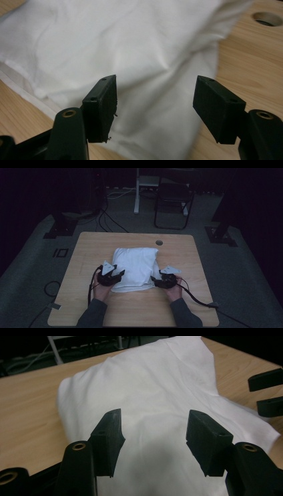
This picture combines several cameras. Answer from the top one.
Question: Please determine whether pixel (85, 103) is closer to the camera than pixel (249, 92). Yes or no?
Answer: Yes

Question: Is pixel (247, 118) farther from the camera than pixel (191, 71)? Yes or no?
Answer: No

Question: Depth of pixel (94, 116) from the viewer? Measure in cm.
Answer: 6.9 cm

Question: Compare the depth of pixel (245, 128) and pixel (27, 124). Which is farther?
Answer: Pixel (27, 124)

